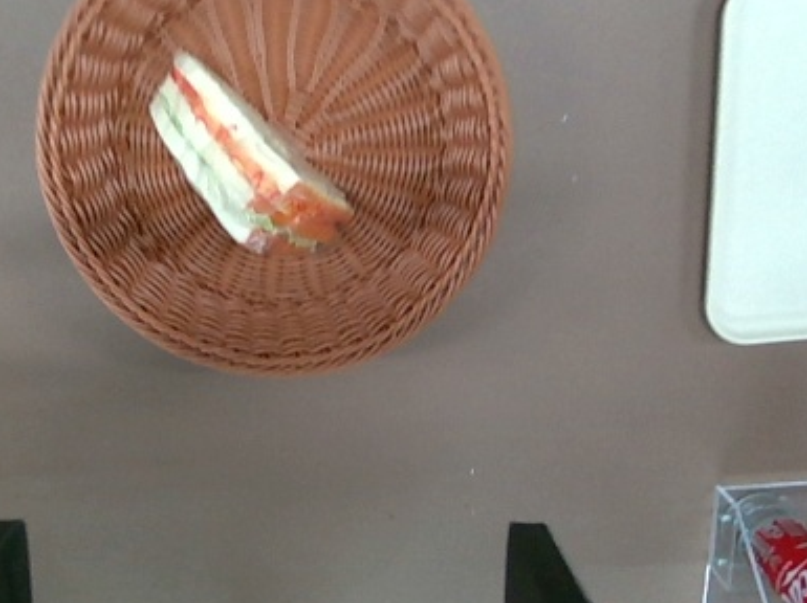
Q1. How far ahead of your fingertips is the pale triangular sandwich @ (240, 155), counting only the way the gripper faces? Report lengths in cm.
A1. 30.6 cm

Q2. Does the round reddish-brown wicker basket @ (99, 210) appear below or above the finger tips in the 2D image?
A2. above

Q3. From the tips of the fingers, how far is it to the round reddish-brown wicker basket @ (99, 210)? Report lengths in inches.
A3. 16.1 in

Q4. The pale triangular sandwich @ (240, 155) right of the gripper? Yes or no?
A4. no

